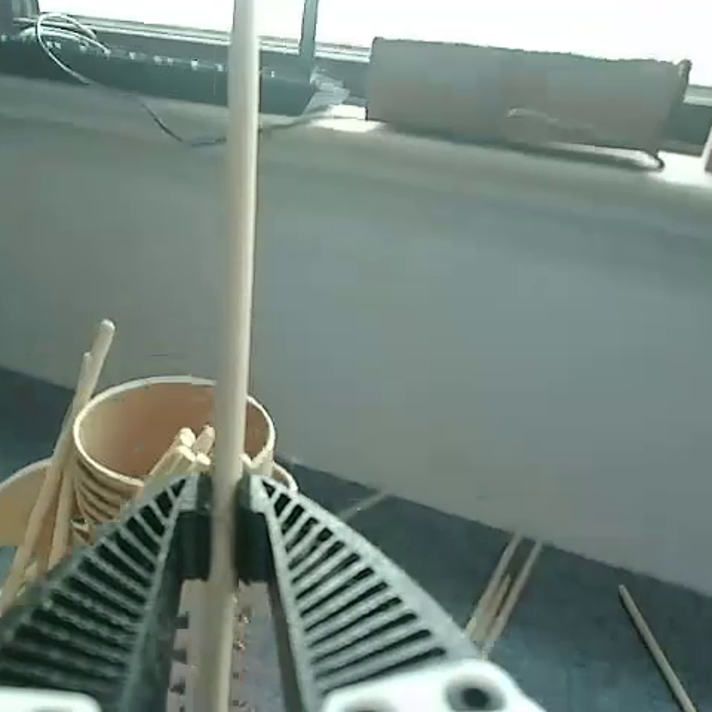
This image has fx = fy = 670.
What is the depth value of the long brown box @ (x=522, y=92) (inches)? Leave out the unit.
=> 16.7
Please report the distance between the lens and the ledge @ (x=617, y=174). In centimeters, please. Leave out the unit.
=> 41.0
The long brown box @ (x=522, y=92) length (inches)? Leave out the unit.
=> 7.3
